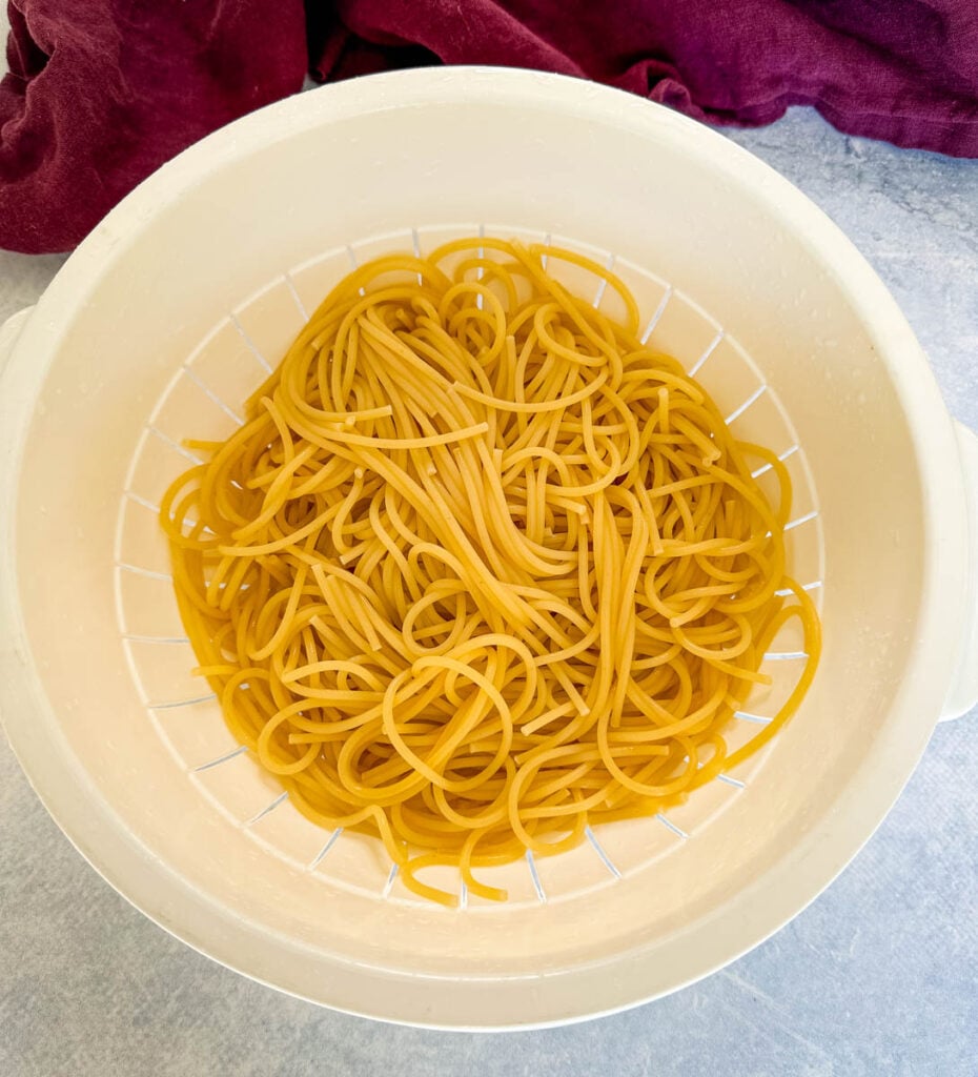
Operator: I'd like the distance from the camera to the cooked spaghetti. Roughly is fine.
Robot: About 36 centimeters from the camera.
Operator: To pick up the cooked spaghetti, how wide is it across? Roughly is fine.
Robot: Somewhere near 15 centimeters.
